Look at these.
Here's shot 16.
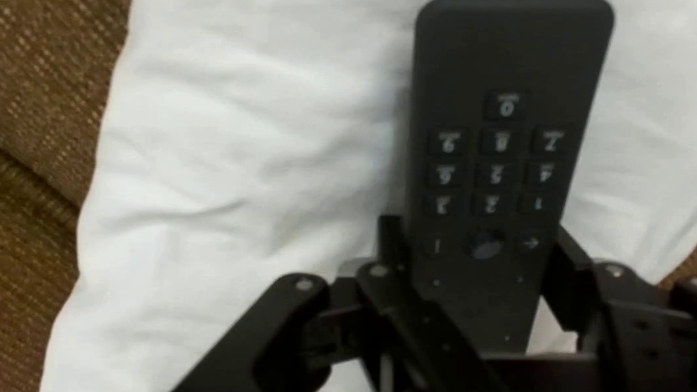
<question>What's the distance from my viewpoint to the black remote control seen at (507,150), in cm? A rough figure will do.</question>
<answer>13 cm.</answer>
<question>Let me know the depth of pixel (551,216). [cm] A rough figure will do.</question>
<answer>14 cm.</answer>
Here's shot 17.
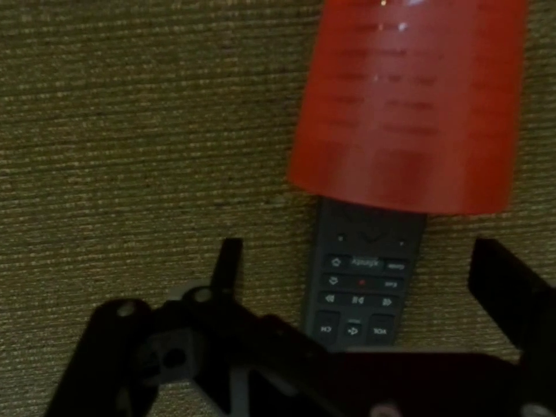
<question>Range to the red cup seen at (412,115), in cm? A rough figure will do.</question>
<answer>12 cm.</answer>
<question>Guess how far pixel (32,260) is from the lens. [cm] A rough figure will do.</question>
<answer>19 cm.</answer>
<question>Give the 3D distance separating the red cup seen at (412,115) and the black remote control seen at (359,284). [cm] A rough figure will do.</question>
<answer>9 cm.</answer>
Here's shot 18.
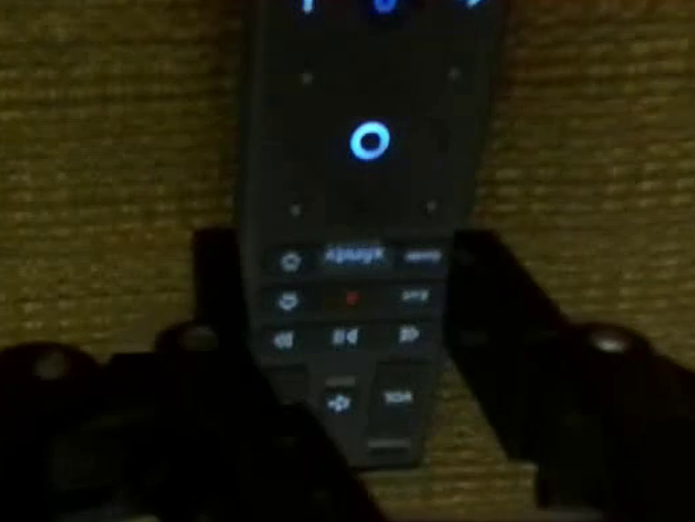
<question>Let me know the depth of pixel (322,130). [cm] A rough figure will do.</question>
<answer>16 cm.</answer>
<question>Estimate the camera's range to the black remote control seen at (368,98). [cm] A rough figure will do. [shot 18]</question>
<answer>16 cm.</answer>
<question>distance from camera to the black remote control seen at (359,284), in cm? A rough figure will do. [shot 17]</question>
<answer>18 cm.</answer>
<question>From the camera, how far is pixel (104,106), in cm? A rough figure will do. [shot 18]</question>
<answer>18 cm.</answer>
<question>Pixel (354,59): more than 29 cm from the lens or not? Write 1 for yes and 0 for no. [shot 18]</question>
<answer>0</answer>
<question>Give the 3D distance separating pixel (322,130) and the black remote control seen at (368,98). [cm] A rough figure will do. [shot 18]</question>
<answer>1 cm.</answer>
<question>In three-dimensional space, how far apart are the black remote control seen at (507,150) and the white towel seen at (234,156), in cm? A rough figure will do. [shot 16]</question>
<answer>8 cm.</answer>
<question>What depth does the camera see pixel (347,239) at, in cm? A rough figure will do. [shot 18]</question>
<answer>17 cm.</answer>
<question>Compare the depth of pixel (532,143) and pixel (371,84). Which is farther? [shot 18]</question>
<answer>Pixel (532,143).</answer>
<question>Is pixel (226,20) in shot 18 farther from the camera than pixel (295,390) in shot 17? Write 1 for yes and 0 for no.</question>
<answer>1</answer>
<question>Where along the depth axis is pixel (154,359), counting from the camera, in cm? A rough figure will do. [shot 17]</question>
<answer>11 cm.</answer>
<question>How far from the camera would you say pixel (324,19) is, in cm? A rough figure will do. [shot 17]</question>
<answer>14 cm.</answer>
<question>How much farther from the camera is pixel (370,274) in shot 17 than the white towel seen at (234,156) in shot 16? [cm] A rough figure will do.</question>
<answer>4 cm.</answer>
